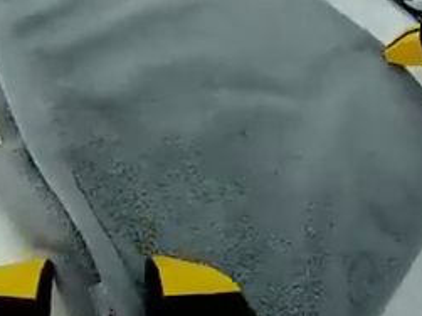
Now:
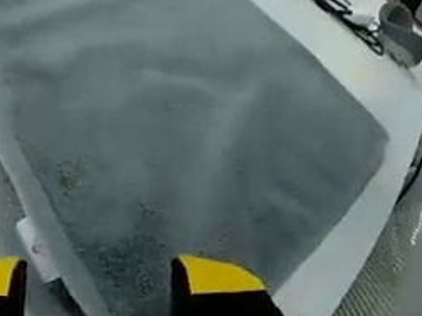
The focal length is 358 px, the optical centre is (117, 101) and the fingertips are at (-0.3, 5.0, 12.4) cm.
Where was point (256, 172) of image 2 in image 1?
[345, 197]
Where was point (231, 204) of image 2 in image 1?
[318, 233]
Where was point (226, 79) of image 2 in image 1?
[302, 85]
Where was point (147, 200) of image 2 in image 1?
[230, 242]
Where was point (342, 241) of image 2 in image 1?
out of view
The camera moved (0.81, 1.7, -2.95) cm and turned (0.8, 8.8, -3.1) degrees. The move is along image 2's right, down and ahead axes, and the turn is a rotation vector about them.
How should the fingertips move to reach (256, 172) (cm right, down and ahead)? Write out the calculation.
Same point in image 1: (345, 197)
Lens distortion: too large to triangulate
Depth ≈ 20.9 cm
Right of the camera ≈ 8.7 cm
Down from the camera ≈ 4.5 cm
Offset = (right, down, depth) - fingertips = (8.7, 4.5, 20.9) - (-0.3, 5.0, 12.4) = (9.0, -0.5, 8.5) cm
If I closed now, would that point be between the fingertips? no
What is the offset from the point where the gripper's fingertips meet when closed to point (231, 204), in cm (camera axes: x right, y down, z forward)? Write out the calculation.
Same point in image 1: (318, 233)
Lens distortion: too large to triangulate
Depth ≈ 18.6 cm
Right of the camera ≈ 6.3 cm
Down from the camera ≈ 5.7 cm
Offset = (right, down, depth) - fingertips = (6.3, 5.7, 18.6) - (-0.3, 5.0, 12.4) = (6.6, 0.7, 6.2) cm
If I closed now, would that point be between the fingertips? no
